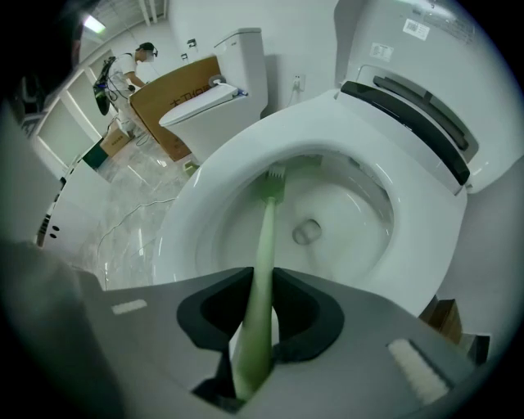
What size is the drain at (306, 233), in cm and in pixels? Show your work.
Real size ~ 7.5 cm
Endpoints: (299, 223), (313, 242)
Apparent size = sqrt((313 - 299)**2 + (242 - 223)**2) = 24 px
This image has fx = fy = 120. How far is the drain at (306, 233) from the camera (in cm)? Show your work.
Distance from the camera = focal length * real size / apparent size = 120 * 7.5 / 24 = 37.5 cm
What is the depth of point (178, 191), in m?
0.705
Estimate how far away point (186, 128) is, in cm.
46.1
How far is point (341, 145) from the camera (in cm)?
18.0
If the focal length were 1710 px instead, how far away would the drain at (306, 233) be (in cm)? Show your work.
Distance from the camera = focal length * real size / apparent size = 1710 * 7.5 / 24 = 534.4 cm
